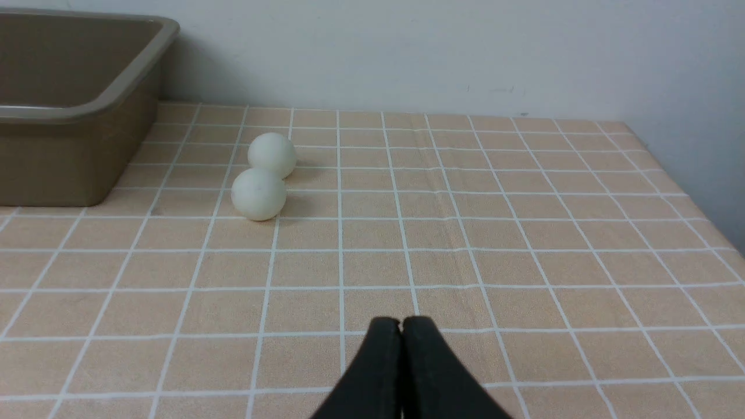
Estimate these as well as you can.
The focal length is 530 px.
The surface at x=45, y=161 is 4.7 centimetres above the work surface.
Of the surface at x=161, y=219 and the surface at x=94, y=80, the surface at x=94, y=80 is higher.
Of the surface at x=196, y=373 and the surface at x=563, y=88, the surface at x=196, y=373 is lower.
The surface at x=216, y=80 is 2.3 centimetres above the work surface.
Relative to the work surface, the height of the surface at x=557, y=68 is 5.7 centimetres.
